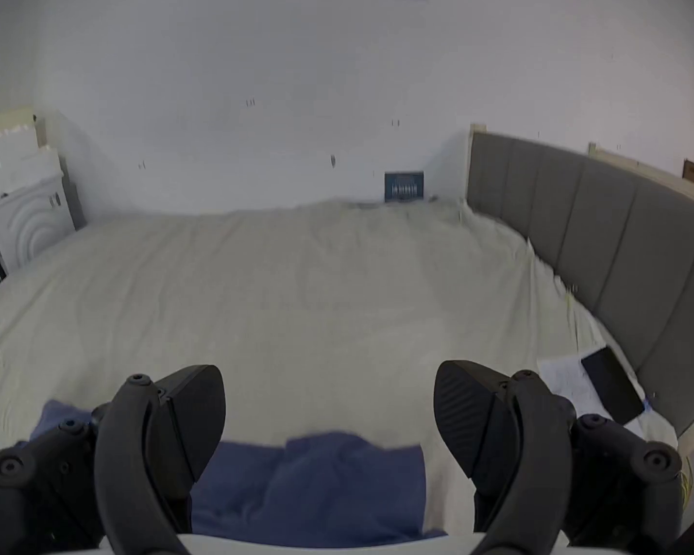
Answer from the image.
distance from camera to the surface at (x=335, y=481)? Tell me briefly. -> Looks like 0.28 m.
distance from camera to the surface at (x=368, y=89)? Tell me briefly. -> Looks like 0.94 m.
distance from camera to the surface at (x=333, y=393)? Tell me briefly. -> Looks like 0.39 m.
distance from camera to the surface at (x=442, y=340)? Tell me briefly. -> Looks like 0.46 m.
distance from camera to the surface at (x=513, y=222)? Tell me briefly. -> Looks like 0.73 m.
distance from camera to the surface at (x=466, y=42)? Tell me briefly. -> Looks like 0.81 m.
